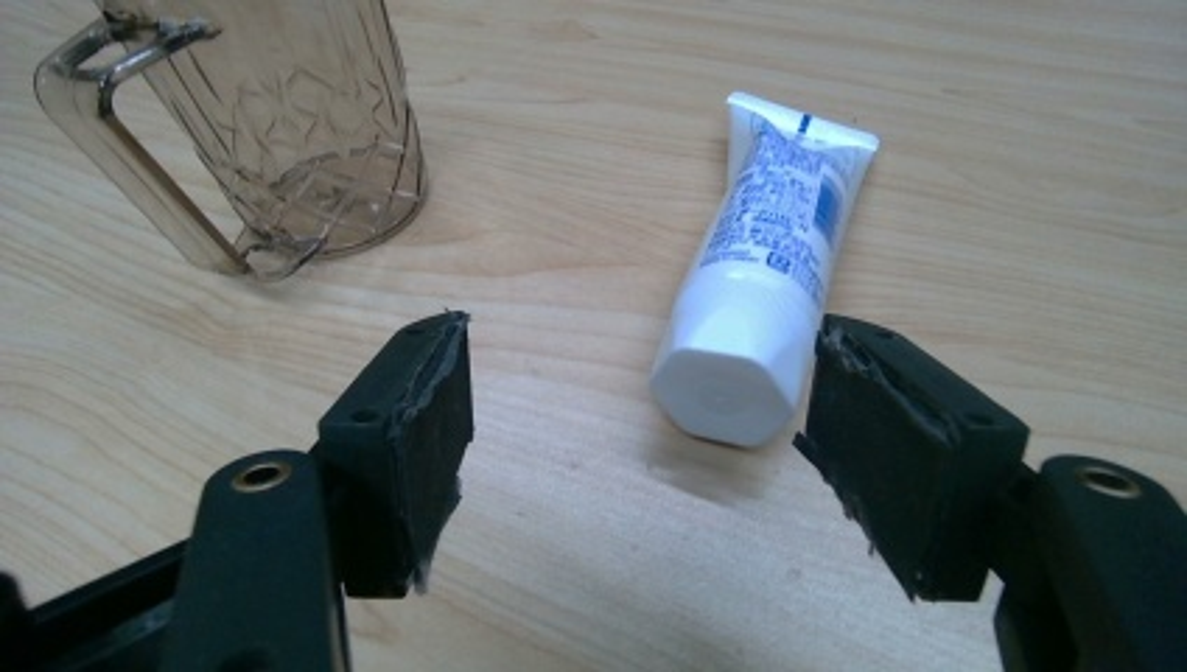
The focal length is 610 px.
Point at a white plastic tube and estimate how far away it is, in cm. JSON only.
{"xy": [734, 348], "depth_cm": 13.8}
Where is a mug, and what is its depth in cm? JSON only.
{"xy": [272, 74], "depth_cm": 16.7}
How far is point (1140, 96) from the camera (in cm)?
26.8
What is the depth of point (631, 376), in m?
0.183
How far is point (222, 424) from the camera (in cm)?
17.9
